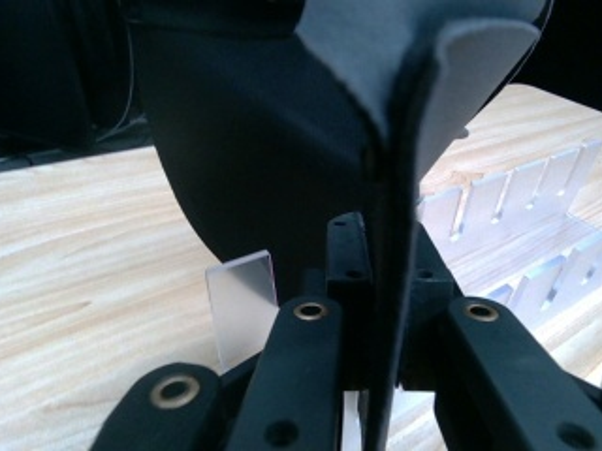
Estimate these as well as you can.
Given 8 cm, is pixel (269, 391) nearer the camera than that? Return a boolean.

True

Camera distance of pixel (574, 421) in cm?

4.8

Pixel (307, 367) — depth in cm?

6.1

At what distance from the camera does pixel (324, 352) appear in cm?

6.4

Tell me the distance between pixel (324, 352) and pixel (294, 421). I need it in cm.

1.4

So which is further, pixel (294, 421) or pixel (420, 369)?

pixel (420, 369)

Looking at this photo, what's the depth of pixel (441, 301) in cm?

7.8

